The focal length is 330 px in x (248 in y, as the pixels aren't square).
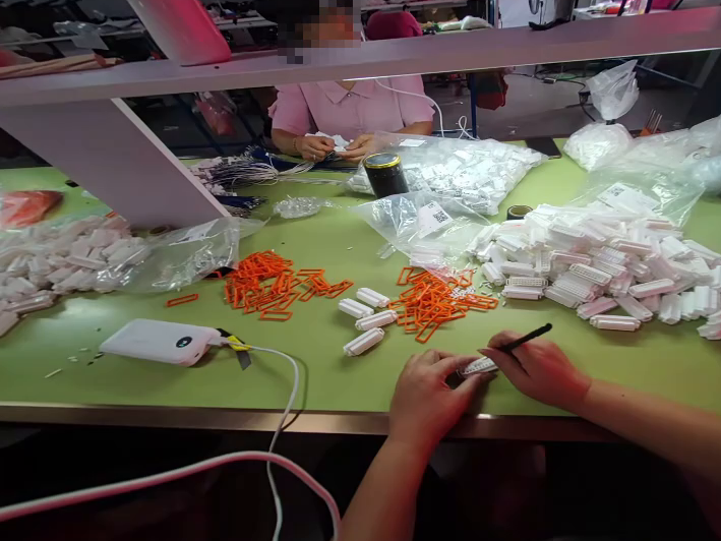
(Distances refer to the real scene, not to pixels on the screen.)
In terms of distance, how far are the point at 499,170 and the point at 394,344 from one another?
0.49m

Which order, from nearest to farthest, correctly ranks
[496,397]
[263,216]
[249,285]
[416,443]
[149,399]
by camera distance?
[416,443] → [496,397] → [149,399] → [249,285] → [263,216]

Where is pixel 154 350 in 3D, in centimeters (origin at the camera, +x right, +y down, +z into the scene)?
(-26.3, 14.2, 53.6)

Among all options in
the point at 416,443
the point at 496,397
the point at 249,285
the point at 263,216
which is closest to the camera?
the point at 416,443

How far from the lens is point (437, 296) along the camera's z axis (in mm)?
481

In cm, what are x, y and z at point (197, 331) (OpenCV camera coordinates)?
(-21.7, 11.3, 54.5)

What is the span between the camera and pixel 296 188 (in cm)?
89.6

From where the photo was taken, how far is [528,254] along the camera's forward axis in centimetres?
45.2

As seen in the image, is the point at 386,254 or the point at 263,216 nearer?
the point at 386,254

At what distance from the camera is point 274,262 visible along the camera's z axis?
0.66 m

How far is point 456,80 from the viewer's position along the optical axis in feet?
12.63

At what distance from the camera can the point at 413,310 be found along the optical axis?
0.48 m

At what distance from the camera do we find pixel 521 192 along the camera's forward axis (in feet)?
2.08

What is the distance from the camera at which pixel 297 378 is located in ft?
1.46

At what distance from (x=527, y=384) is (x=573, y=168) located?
67.0 cm

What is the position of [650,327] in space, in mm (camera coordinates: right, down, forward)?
(372, 100, 351)

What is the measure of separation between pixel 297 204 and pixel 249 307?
0.31m

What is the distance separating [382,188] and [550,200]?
32.8 cm

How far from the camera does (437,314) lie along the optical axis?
0.46 m

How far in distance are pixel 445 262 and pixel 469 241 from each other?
8.2cm

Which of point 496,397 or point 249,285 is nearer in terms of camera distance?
point 496,397

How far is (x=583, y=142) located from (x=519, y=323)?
2.061ft
